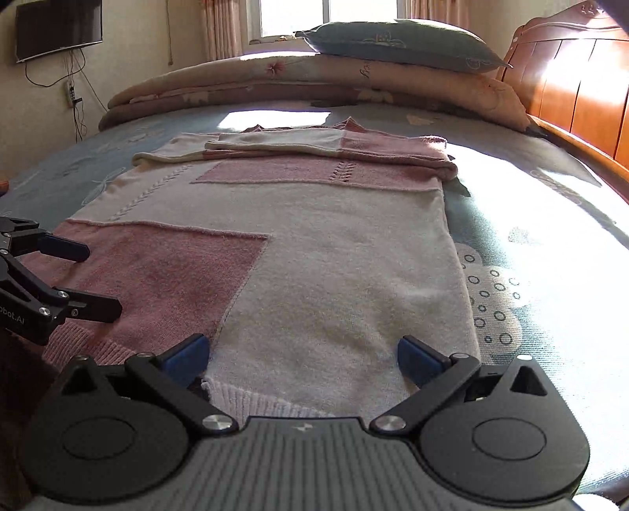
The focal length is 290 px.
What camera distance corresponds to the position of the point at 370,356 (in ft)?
0.481

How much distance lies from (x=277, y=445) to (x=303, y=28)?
299.9 centimetres

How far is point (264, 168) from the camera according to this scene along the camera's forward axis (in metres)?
0.352

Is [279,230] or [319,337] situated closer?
[319,337]

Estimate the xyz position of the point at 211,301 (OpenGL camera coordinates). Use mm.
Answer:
(-58, -20, -178)

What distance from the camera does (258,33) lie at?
2.111m

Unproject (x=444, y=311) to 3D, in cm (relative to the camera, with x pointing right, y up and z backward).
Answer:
(8.4, -2.5, -16.2)

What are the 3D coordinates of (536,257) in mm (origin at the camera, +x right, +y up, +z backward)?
(209, 11, -203)

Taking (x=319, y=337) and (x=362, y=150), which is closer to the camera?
(x=319, y=337)

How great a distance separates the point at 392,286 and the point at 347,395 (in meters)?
0.081

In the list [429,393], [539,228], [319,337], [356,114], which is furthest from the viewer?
[356,114]

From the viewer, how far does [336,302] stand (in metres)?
0.175

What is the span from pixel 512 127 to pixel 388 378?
3.358 ft

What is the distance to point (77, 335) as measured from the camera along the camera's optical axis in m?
0.154

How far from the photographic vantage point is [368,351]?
149 millimetres

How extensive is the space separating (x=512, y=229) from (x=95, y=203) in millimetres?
501

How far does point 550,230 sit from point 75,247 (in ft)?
1.594

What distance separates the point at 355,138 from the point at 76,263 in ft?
1.285

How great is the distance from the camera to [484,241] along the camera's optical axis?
22.6 centimetres

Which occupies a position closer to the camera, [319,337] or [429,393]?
[429,393]

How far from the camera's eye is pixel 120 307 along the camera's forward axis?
0.559 feet

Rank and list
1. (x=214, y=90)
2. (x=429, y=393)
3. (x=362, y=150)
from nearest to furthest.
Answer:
1. (x=429, y=393)
2. (x=362, y=150)
3. (x=214, y=90)

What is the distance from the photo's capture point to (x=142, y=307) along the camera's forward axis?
0.579 feet
